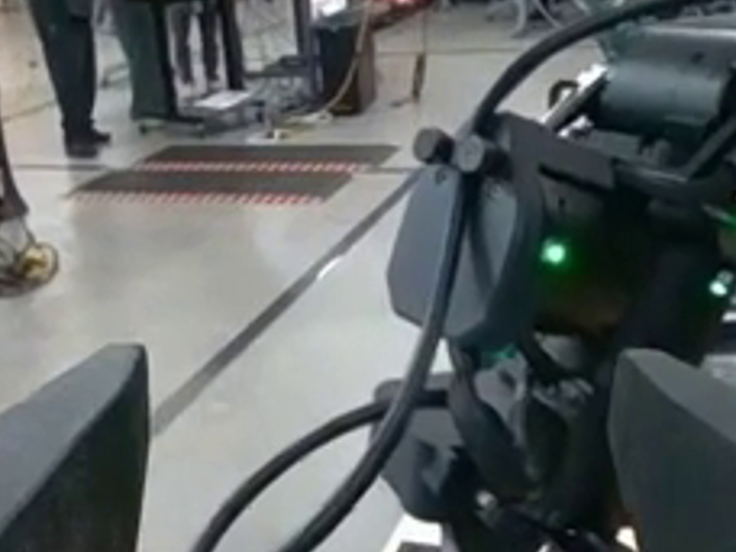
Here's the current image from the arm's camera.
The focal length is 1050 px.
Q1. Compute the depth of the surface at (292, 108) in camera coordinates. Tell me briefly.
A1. Somewhere near 6.33 m.

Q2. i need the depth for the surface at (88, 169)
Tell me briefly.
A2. Approximately 5.66 m.

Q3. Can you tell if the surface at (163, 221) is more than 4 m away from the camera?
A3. Yes

